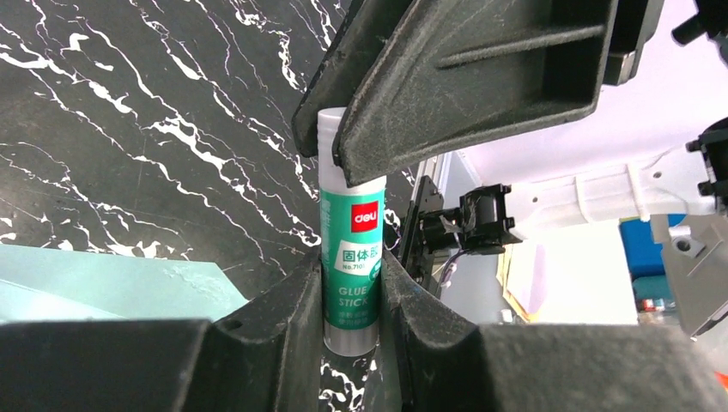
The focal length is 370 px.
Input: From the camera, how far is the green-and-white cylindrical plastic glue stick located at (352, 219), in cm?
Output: 11.3 cm.
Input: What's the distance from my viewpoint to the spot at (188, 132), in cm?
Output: Close to 30.4 cm.
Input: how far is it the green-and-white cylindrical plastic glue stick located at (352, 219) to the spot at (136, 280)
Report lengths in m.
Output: Looks like 0.207 m.
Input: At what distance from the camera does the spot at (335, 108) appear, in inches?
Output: Close to 4.1 in.
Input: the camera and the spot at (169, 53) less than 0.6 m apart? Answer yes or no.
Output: yes
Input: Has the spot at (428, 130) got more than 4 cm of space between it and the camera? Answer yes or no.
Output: yes
